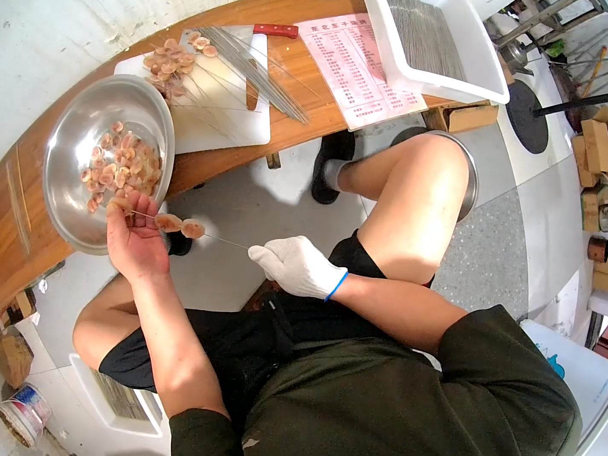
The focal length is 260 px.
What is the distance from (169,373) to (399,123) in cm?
93.4

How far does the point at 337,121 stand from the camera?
49.2 cm

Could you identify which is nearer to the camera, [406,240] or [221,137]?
[406,240]

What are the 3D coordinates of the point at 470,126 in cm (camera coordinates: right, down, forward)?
(56.5, -35.2, 71.4)

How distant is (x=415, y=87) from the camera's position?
50.6 cm

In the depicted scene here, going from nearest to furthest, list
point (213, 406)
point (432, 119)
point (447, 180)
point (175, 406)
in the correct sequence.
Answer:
point (175, 406)
point (213, 406)
point (447, 180)
point (432, 119)

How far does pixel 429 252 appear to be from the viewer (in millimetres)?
367

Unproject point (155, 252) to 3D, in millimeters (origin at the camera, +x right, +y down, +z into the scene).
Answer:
(-196, 30, 305)

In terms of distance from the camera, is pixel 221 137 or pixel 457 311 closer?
pixel 457 311

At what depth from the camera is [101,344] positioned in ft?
1.013

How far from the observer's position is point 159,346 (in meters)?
0.280

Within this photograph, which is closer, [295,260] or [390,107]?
[295,260]

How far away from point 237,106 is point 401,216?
1.172 feet

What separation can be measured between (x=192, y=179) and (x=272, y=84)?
0.246 m

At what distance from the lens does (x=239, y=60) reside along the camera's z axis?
1.489 feet

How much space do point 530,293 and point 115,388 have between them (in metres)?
2.005

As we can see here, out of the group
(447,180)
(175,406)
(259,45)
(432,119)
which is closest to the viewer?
(175,406)

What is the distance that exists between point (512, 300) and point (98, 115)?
5.362 feet

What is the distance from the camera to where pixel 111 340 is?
1.039 feet

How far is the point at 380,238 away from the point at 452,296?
0.727 m

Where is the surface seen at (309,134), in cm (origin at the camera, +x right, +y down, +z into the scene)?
(1.1, -18.2, 48.7)

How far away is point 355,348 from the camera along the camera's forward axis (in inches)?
12.97

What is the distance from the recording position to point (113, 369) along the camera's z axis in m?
0.306
